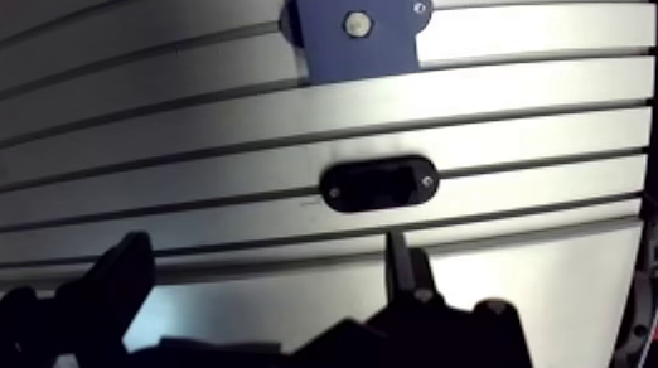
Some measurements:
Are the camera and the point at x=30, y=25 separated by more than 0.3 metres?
Yes
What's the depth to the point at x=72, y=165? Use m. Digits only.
0.436
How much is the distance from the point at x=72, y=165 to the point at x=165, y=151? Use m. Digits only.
0.109
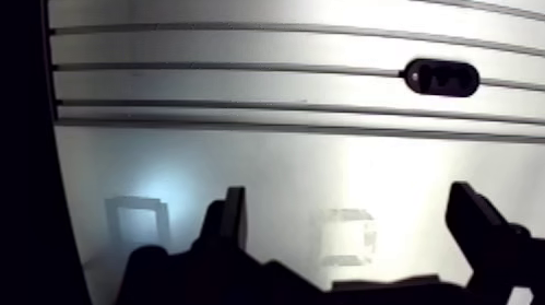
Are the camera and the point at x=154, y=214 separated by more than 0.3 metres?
Yes
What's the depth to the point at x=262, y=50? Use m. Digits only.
0.502
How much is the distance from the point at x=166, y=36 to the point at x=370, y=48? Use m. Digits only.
0.254
